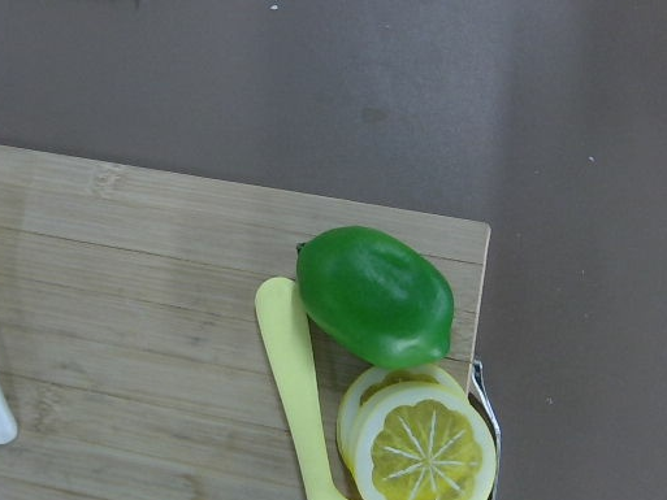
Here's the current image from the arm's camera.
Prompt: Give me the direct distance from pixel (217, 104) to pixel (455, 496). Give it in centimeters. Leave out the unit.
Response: 21.9

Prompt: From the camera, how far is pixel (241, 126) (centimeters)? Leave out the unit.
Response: 31.1

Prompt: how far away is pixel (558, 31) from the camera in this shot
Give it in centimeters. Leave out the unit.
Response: 31.3

